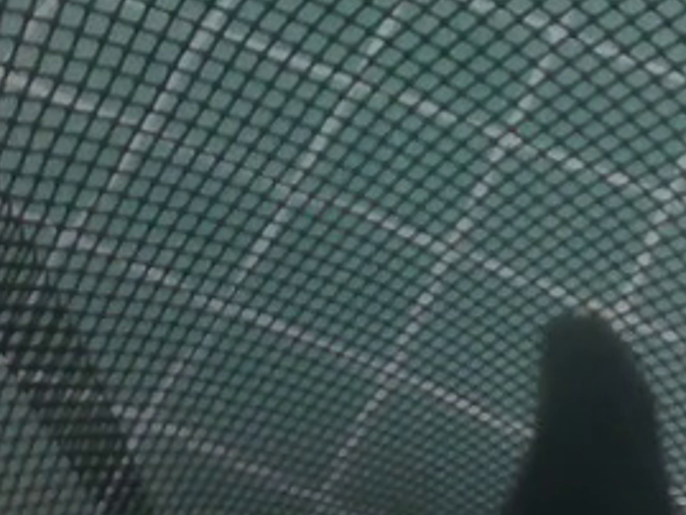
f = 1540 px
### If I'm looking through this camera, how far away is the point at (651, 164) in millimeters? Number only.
463

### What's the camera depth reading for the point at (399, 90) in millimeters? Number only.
482

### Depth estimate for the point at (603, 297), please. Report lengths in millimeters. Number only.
444

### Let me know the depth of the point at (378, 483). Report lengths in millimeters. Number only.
428

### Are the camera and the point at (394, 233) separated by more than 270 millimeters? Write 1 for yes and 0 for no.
1

